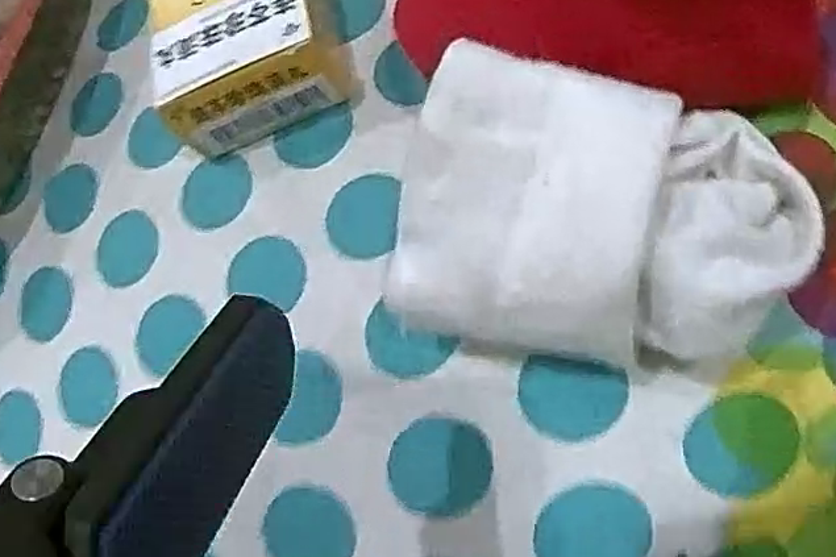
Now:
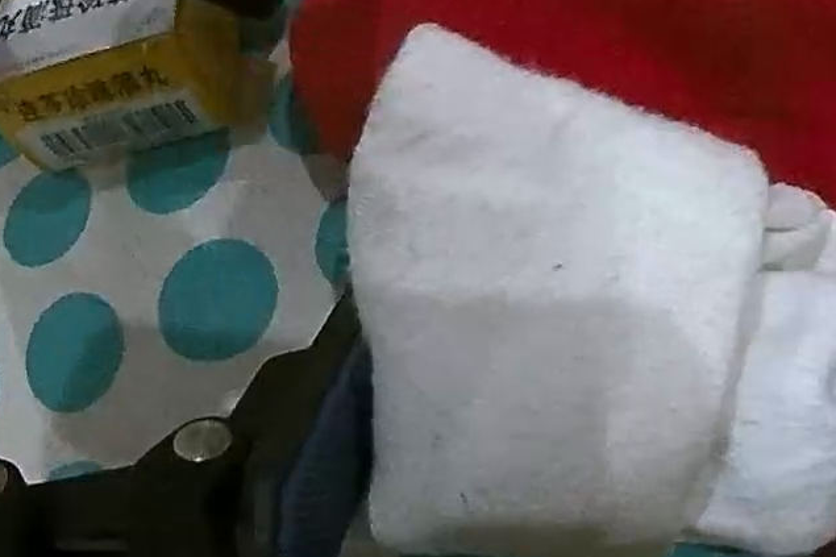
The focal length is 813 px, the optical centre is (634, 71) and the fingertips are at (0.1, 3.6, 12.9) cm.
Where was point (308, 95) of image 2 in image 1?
[419, 65]
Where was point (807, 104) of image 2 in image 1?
[741, 25]
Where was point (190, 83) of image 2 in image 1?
[322, 72]
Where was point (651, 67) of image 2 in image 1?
[639, 12]
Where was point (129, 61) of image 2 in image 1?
[278, 64]
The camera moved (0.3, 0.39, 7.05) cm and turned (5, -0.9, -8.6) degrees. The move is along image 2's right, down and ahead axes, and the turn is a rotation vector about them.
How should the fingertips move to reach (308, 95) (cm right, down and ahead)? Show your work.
Same point in image 1: (419, 65)
Lens distortion: too large to triangulate
Estimated depth ~ 12.6 cm
Right of the camera ~ -5.3 cm
Down from the camera ~ 0.4 cm
Offset = (right, down, depth) - fingertips = (-5.3, 0.4, 12.6) - (0.1, 3.6, 12.9) = (-5.4, -3.2, -0.3) cm
Would the fingertips close on that exact spot? no
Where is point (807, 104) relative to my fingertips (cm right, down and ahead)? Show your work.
Same point in image 1: (741, 25)
Lens distortion: small
With the camera's turn undone = (741, 25) rotated by (-5, 0.9, 8.6) degrees = (754, 113)
Shift in x = 754 - 807 = -53 px
Pixels from centre = 754 - 634 = 120 px
Depth = (focal length * move right - pixels from centre * move ahead) / shift = (813 * 0.3 - 120 * 7.05) / (-53) = (243.9 - 846) / (-53) = -602.1 / (-53) = 11.4 cm
Right of the camera = (x - centre x) * depth / focal length = (807 - 634) * 11.4 / 813 = 2.4 cm
Down from the camera = (y - centre y) * depth / focal length = (104 - 71) * 11.4 / 813 = 0.5 cm
Offset = (right, down, depth) - fingertips = (2.4, 0.5, 11.4) - (0.1, 3.6, 12.9) = (2.3, -3.1, -1.5) cm
Would the fingertips close on that exact spot? no
